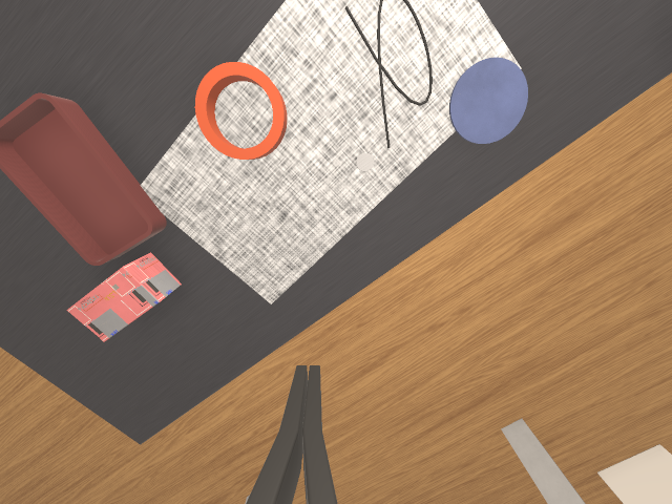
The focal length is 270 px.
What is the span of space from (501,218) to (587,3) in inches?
45.92

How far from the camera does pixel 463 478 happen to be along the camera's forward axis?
193.2cm

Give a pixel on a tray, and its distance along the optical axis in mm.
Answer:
(76, 179), 355 mm

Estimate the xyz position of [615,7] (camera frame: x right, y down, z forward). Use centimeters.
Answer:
(31.6, -27.5, 30.7)

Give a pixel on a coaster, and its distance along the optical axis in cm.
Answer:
(488, 100), 33.0 cm

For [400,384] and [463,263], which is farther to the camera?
[400,384]

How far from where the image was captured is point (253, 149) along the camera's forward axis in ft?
1.069

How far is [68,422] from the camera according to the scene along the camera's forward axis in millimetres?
1717

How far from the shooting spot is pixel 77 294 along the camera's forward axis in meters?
0.411

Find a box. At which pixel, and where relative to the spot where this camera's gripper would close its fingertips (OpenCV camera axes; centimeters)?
(124, 296), offset (-26.0, -0.1, 23.0)

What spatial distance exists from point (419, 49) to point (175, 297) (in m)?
0.468

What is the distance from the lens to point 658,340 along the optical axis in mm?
1580

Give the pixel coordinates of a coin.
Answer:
(364, 162)

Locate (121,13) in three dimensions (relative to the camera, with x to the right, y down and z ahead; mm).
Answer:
(-239, -265, 302)

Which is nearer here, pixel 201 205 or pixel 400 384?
pixel 201 205

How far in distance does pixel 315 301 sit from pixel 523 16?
17.17 inches

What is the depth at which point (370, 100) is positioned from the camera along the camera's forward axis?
0.332 m

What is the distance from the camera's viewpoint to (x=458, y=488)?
6.453 ft

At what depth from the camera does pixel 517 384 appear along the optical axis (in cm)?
167.0

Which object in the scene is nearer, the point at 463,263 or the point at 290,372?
the point at 463,263

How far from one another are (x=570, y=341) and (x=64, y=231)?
2.169 metres
